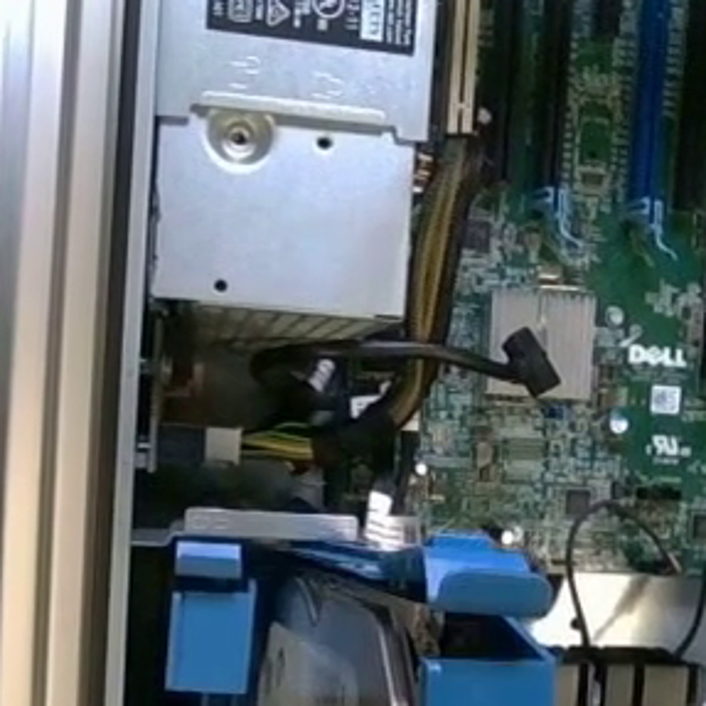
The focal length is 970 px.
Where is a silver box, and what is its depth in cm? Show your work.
Location: (286, 136)
Edge pixels: (159, 100), (429, 113)
Apparent size = √((429 − 159)² + (113 − 100)²) = 270 px
Actual size ≈ 6.6 cm
Distance = focal length × actual size ÷ apparent size = 970 × 6.6 ÷ 270 = 23.7 cm
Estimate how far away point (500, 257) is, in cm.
39.9
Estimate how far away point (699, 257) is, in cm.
41.2
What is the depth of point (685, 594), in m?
0.428
